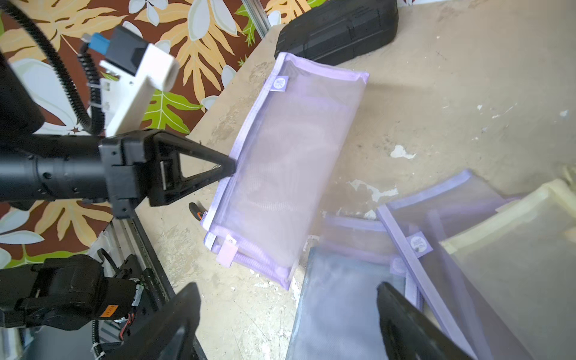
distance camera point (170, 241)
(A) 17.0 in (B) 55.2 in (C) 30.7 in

(A) 17.0 in

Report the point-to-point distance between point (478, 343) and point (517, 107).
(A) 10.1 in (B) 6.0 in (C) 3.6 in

(A) 10.1 in

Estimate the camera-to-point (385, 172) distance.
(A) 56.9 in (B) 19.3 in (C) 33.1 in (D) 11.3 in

(D) 11.3 in

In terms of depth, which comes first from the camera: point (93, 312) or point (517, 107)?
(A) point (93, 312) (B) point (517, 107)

(B) point (517, 107)

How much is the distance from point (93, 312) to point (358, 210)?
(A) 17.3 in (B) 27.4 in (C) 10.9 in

(A) 17.3 in

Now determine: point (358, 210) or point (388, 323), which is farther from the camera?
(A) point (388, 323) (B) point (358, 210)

(B) point (358, 210)

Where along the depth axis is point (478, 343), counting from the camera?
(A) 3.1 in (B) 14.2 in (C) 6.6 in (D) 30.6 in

(C) 6.6 in

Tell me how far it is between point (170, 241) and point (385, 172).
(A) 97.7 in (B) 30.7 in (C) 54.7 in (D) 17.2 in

(D) 17.2 in

